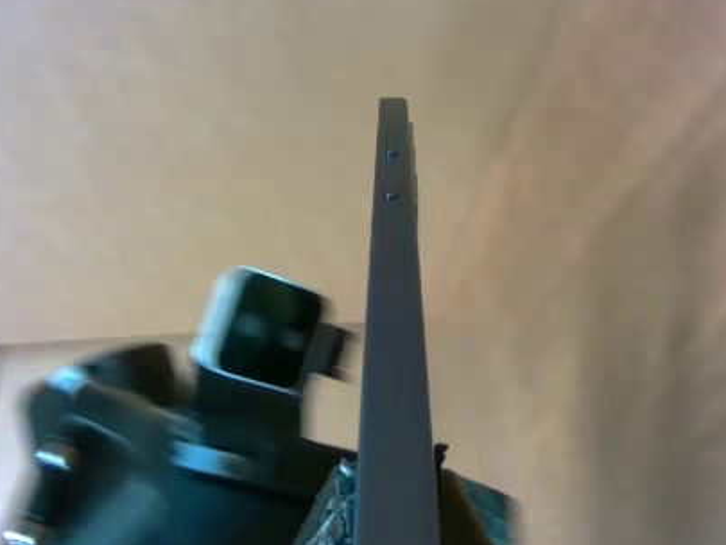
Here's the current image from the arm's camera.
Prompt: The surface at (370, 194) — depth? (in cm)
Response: Around 61.6 centimeters.

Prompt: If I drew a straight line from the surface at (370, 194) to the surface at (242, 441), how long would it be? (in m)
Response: Around 0.428 meters.

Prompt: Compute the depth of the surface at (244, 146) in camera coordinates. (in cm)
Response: Around 53.1 centimeters.

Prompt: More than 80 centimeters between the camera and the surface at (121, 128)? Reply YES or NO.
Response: NO.

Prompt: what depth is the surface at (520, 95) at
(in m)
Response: Around 0.500 meters.

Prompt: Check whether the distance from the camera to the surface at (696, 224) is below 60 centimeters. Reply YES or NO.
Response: YES.

